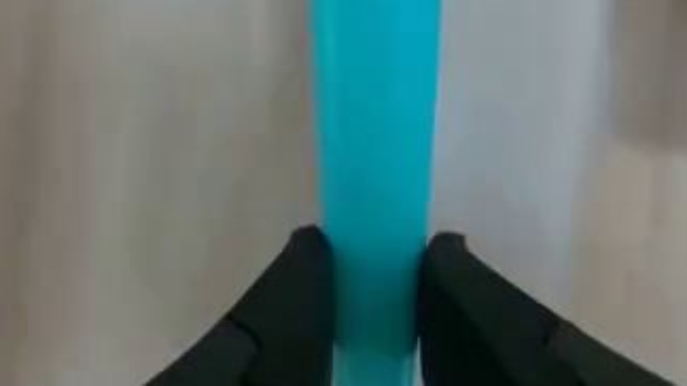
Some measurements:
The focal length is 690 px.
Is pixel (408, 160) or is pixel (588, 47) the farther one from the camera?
I think pixel (588, 47).
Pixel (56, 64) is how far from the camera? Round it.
Close to 5 in.
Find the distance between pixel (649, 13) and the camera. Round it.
6 in from the camera.
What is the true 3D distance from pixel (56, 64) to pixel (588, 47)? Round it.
Just about 4 in.
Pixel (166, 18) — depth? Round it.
Looks like 5 in.
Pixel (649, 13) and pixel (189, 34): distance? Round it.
Just about 4 in.
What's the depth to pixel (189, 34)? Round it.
I'd say 5 in.
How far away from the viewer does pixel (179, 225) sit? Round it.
Looks like 5 in.
